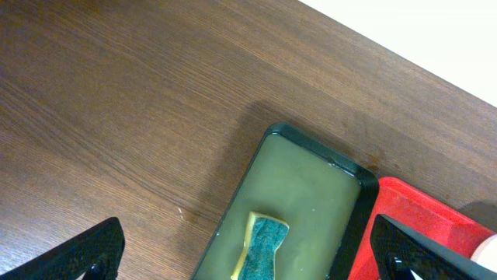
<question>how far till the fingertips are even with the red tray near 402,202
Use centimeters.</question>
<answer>25.3 cm more.</answer>
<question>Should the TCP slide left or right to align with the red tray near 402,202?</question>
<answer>The answer is right.</answer>
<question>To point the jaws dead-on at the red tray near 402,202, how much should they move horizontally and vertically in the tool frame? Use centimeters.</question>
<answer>The gripper should go 25.1 cm to the right and 19.9 cm down.</answer>
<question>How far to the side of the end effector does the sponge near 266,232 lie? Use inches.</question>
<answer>About 0.9 in to the right, I think.</answer>
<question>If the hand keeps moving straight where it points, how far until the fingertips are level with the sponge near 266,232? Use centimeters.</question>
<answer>Still 18.1 cm.</answer>
